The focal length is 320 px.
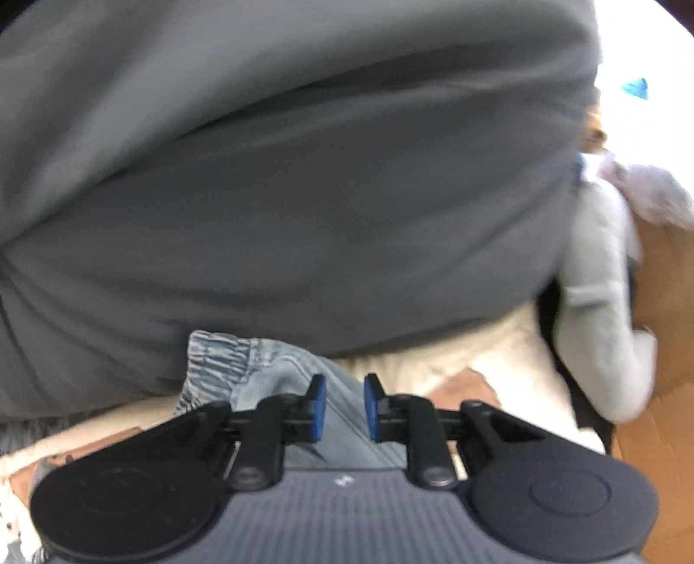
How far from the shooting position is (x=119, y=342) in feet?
0.483

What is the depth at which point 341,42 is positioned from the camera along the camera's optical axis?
7.2cm

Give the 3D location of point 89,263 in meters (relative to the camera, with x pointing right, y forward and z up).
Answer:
(-0.121, 0.115, 0.020)

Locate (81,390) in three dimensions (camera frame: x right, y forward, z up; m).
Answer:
(-0.186, 0.163, -0.060)

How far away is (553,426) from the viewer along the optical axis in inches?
10.18

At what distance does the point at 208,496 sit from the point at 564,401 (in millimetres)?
338

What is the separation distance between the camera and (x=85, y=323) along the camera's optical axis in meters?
0.131

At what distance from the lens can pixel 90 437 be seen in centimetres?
18.8

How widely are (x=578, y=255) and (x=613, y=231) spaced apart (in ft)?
0.202

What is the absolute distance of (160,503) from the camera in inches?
1.77

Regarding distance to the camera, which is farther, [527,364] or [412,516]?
[527,364]

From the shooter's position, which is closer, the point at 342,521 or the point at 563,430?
the point at 342,521

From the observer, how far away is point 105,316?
0.134 meters

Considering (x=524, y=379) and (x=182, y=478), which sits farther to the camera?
(x=524, y=379)

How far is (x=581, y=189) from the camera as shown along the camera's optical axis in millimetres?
237

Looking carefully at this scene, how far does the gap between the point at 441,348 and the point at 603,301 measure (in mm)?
166

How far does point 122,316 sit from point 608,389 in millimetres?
400
